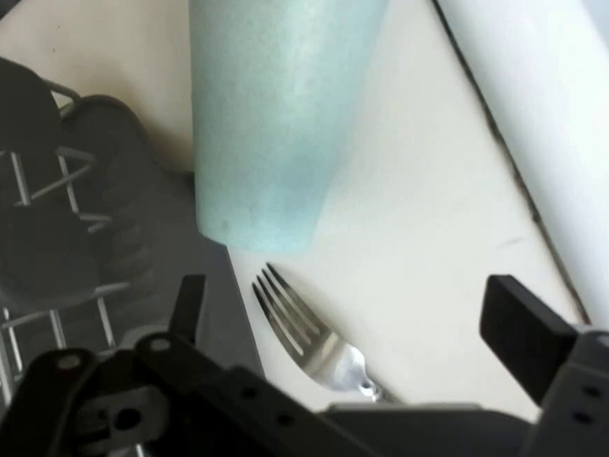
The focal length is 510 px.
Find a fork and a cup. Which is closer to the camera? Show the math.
Fork: pixel (317, 350), depth ~ 24.9 cm
Cup: pixel (281, 117), depth ~ 19.6 cm
Compare the depths: 19.6 < 24.9
Closer: cup
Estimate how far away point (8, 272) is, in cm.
16.8
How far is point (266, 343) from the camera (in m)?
0.27
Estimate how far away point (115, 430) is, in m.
0.11
